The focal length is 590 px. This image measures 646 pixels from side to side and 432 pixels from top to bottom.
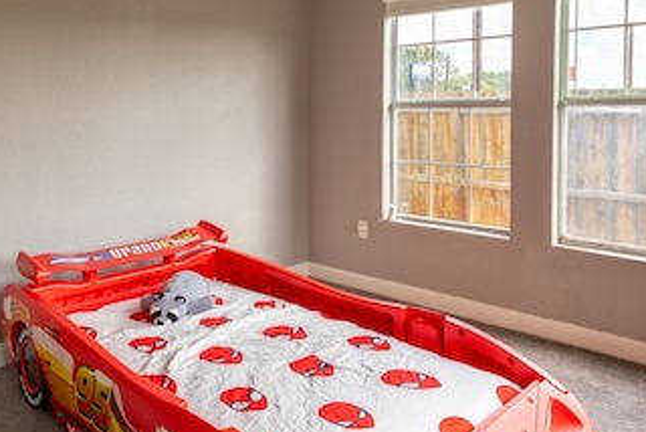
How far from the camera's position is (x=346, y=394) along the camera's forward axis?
190 centimetres

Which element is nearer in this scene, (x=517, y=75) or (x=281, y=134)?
(x=517, y=75)

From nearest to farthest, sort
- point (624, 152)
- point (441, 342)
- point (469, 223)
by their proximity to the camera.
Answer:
point (441, 342) → point (624, 152) → point (469, 223)

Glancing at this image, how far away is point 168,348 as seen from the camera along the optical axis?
2.23 meters

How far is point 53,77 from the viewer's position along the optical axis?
9.27ft

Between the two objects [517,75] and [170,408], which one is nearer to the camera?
[170,408]

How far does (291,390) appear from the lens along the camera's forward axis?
193cm

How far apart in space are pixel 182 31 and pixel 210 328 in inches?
70.7

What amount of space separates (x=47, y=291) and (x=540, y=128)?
2504 millimetres

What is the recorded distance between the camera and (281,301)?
2.71 metres

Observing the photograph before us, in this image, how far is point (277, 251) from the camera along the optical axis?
4102mm

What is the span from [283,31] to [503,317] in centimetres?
225

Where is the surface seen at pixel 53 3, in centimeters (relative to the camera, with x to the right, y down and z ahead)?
(-133, -105, 276)

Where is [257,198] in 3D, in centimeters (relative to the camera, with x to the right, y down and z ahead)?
(-44, -13, 391)

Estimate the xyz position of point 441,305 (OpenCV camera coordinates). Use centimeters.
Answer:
(70, 51, 362)

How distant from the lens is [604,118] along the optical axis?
2.92m

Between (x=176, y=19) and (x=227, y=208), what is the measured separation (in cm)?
121

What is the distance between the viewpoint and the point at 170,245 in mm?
3042

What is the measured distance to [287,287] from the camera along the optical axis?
2833 mm

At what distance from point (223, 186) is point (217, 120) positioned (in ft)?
1.38

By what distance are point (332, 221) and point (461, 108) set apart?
122 centimetres

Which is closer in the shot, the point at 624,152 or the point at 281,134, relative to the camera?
the point at 624,152

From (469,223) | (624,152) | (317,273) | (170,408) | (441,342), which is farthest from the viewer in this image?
(317,273)
